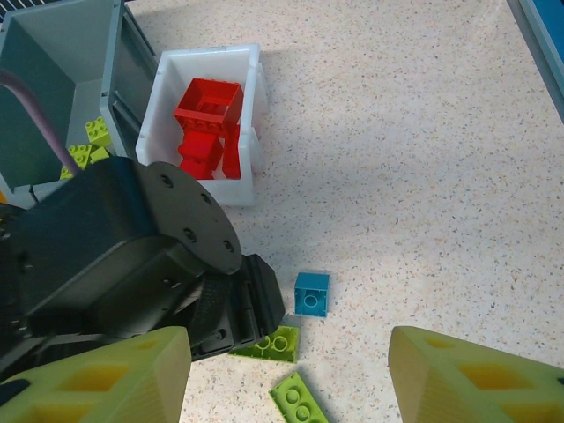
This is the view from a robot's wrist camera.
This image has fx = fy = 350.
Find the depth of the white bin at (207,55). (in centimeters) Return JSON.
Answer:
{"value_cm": 40.2}
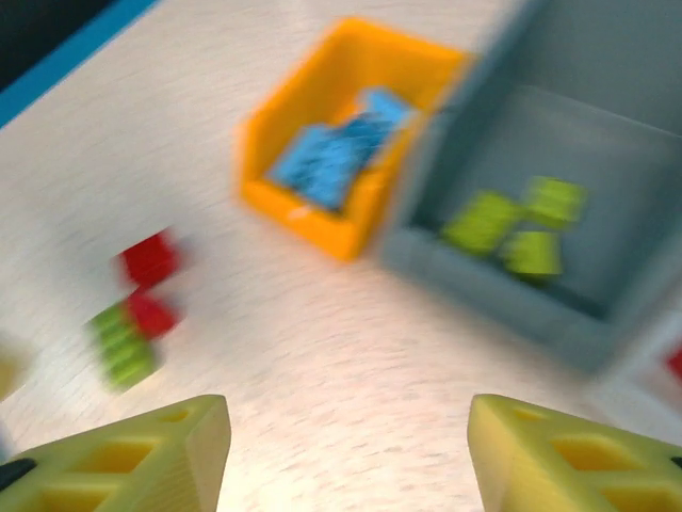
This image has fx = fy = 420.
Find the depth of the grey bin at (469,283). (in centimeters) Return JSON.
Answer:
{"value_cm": 26.4}
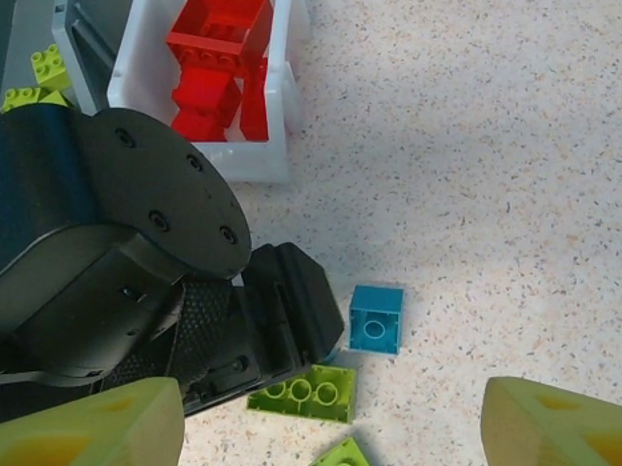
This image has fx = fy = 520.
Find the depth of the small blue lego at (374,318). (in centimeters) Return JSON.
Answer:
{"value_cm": 32.4}
